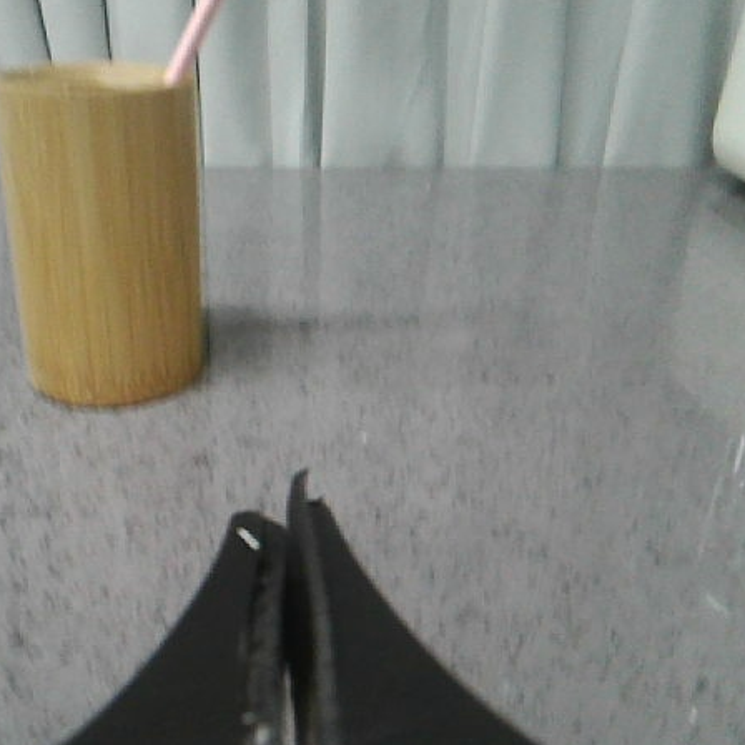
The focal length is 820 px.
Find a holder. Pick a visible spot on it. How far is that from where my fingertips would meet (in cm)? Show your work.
Where the fingertips would meet: at (288, 571), depth: about 11.7 cm
Holder: at (98, 233), depth: about 31.9 cm
Ahead = object depth - fingertip depth = 31.9 - 11.7 = 20.2 cm
Right of the fingertips: about -6.8 cm
Down from the fingertips: about -7.6 cm
Total distance = sqrt(ahead^2 + right^2 + down^2) = sqrt(20.2^2 + (-6.8)^2 + (-7.6)^2) = 22.6 cm
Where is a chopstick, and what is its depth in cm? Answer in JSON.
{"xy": [200, 24], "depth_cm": 32.5}
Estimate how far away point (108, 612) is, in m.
0.243
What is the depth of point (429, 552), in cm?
26.6
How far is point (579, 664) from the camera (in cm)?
22.5
